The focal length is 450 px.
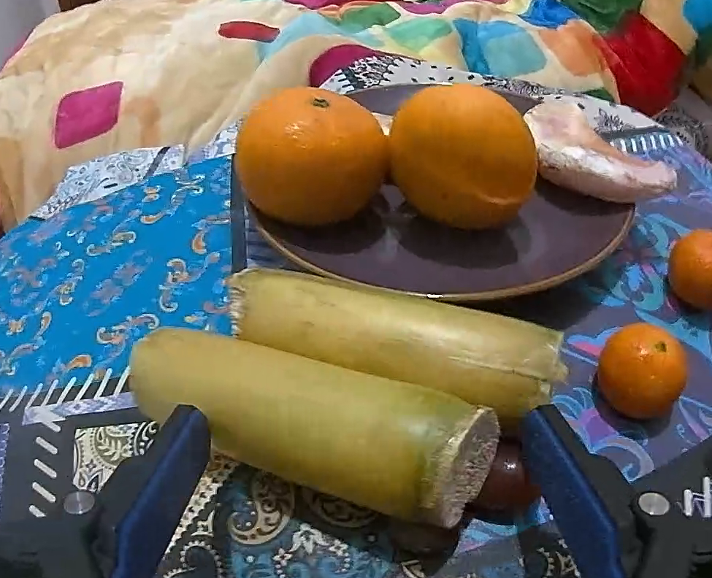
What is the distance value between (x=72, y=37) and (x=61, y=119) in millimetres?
192

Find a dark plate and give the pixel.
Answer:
[439, 258]

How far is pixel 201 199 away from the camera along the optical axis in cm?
23.5

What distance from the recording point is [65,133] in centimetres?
41.4

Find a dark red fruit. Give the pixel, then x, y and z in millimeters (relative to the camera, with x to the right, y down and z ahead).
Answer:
[508,473], at (42, 52, 113)

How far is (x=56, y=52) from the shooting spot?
46.8cm

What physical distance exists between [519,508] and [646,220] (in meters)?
0.17

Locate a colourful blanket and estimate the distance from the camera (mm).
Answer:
(439, 16), 518 mm

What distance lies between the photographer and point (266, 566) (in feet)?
0.37

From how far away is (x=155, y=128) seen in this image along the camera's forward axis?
1.344 ft

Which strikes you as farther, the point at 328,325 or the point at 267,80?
the point at 267,80

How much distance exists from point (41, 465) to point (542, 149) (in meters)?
0.27

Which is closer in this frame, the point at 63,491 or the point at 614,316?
the point at 63,491

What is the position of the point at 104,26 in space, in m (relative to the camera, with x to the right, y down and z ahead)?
(-0.382, -0.396, 0.515)

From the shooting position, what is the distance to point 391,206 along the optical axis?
212mm

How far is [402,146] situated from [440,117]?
0.065 feet

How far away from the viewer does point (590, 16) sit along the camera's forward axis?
0.55 meters

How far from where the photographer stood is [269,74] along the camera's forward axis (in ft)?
1.32

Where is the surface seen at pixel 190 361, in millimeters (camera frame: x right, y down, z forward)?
(-49, 21, 125)

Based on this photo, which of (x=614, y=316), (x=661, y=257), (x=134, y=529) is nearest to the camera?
(x=134, y=529)

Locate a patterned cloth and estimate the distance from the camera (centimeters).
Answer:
(87,271), 20.7 centimeters
